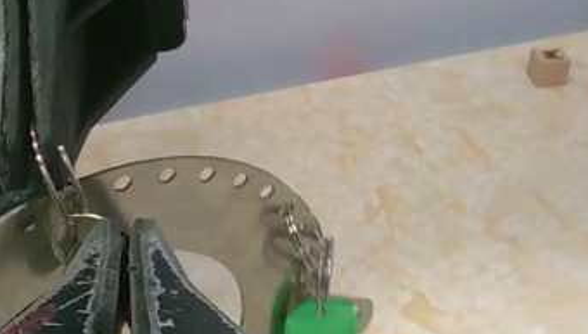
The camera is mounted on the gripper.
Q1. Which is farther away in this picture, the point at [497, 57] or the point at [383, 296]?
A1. point at [497, 57]

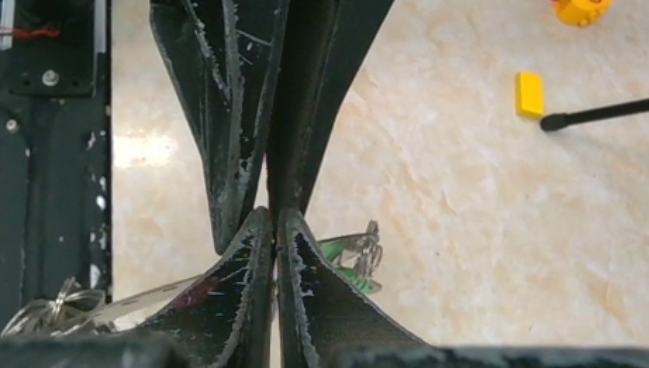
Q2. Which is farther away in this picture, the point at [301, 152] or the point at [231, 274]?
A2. point at [301, 152]

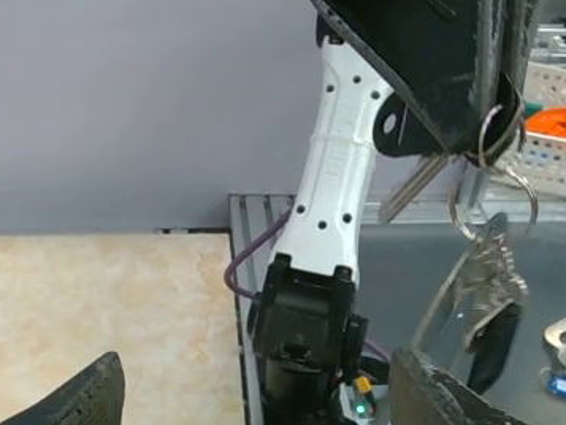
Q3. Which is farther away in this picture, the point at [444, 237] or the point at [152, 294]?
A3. point at [444, 237]

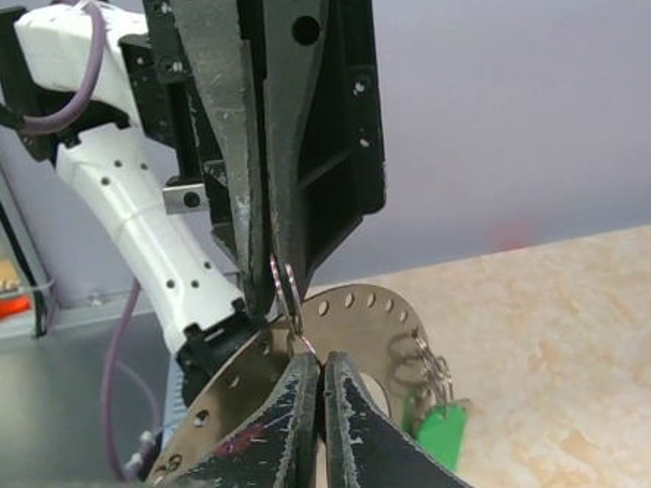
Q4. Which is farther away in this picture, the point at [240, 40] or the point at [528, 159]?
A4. point at [528, 159]

